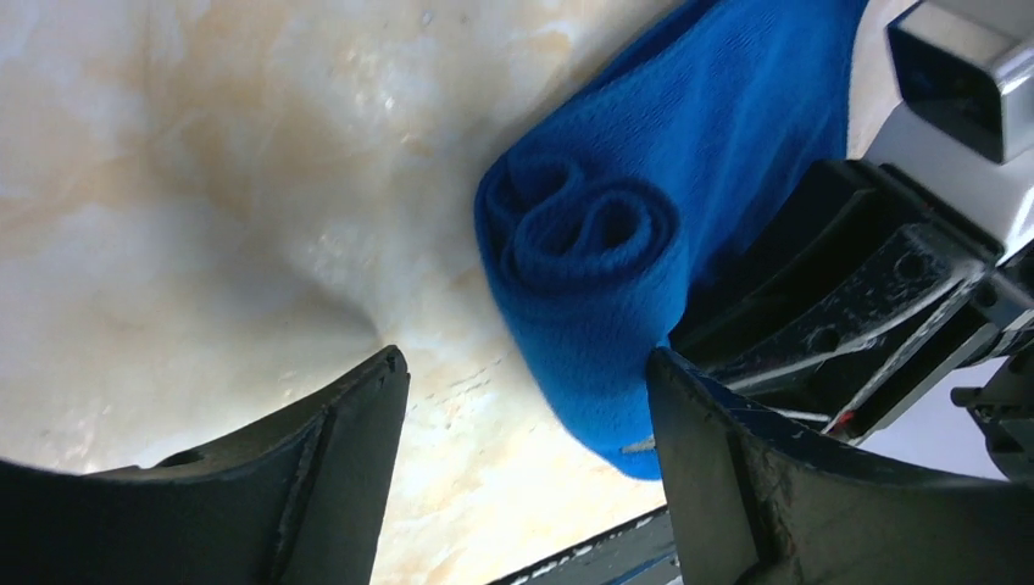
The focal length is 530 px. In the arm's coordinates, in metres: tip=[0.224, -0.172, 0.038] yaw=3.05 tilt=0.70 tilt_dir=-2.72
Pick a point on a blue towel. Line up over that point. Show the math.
Blue towel: at (640, 188)
Spot straight below the gripper: (522, 358)
Error right in the image ≈ 0.034 m
Error up in the image ≈ 0.045 m
Image right, in the arm's axes = (cos(yaw), sin(yaw)) = (cos(3.05), sin(3.05)) = (-0.996, 0.091)
Image up, in the arm's axes = (-sin(yaw), cos(yaw)) = (-0.091, -0.996)
Move = error right × image right + error up × image up = 0.034 × (-0.996, 0.091) + 0.045 × (-0.091, -0.996) = (-0.038, -0.042) m
New position = tip + move = (0.224, -0.172) + (-0.038, -0.042) = (0.186, -0.214) m
Distance to move = √((-0.038)² + (-0.042)²) = 0.057 m
Lined up to begin with (within 0.02 m)? 0.057 ≥ 0.02, so no
